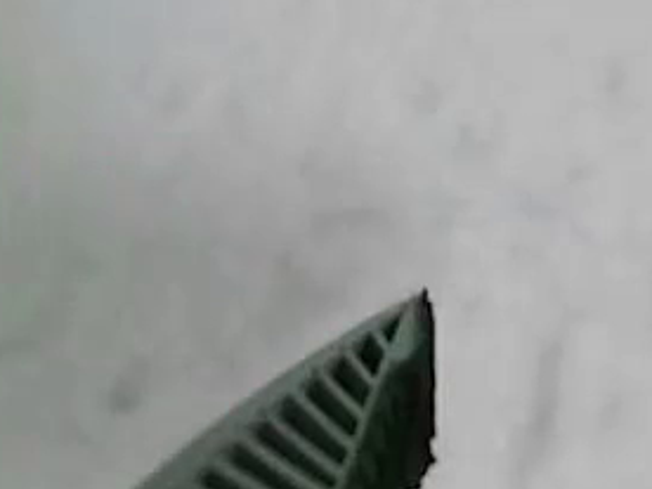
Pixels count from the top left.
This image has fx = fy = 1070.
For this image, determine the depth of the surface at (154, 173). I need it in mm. Roughly 199 mm.
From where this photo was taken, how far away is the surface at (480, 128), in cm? 19.6 cm.
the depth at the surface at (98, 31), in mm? 206 mm.
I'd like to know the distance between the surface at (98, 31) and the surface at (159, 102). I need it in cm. roughly 1.9 cm
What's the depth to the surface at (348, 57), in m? The depth is 0.201 m.
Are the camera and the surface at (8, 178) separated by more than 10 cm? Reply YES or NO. YES
